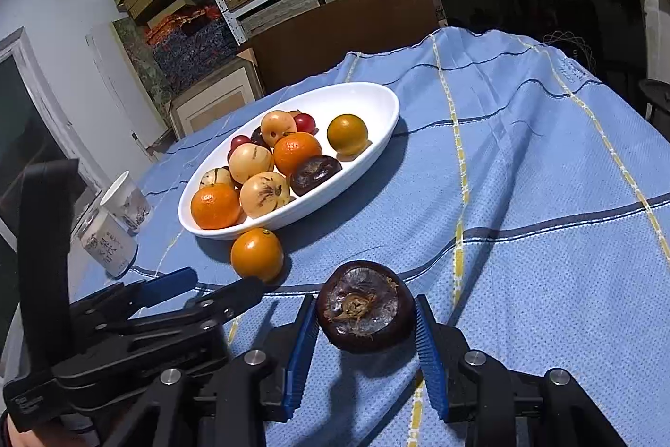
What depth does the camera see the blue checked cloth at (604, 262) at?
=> That's 4.8 in.
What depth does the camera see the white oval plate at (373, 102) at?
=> That's 11.8 in.
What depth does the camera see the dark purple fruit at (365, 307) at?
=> That's 4.3 in.
